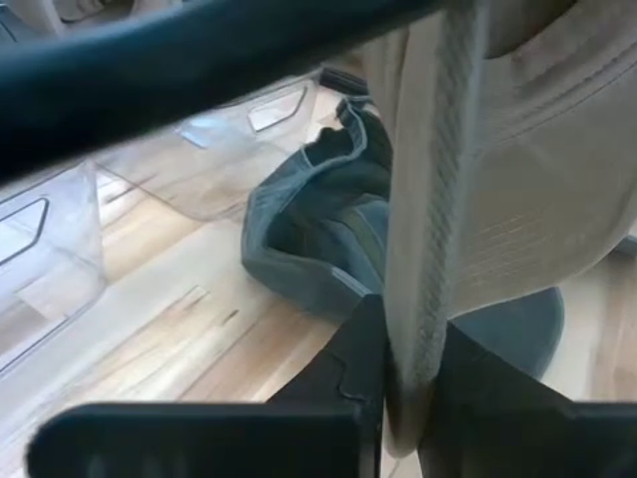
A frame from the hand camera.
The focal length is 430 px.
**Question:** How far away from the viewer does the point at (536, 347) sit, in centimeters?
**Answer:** That's 29.2 centimeters.

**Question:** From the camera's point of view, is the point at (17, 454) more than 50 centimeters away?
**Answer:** No.

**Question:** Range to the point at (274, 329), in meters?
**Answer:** 0.293 meters.

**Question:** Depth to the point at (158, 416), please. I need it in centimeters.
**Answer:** About 3.6 centimeters.

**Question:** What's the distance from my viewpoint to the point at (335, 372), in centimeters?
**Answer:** It's about 6.6 centimeters away.

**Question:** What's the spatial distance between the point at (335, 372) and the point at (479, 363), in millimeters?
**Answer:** About 24 millimeters apart.

